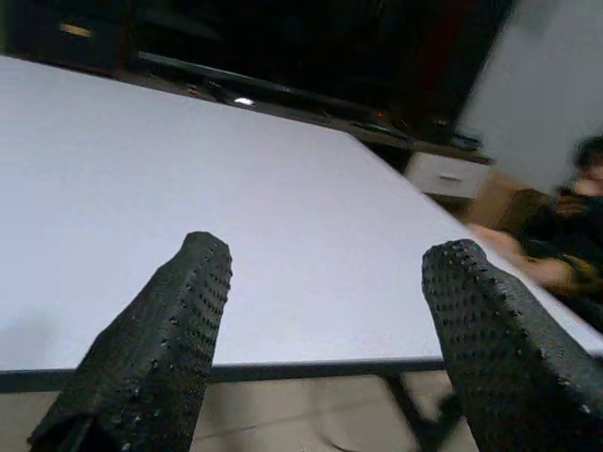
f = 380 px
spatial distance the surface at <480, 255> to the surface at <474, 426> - 3.6 cm
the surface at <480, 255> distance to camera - 8.6 cm
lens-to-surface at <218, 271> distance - 9.2 cm
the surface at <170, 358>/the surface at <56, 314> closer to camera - the surface at <170, 358>
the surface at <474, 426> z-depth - 7.4 cm
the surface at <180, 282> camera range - 7.2 cm
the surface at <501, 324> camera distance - 6.8 cm
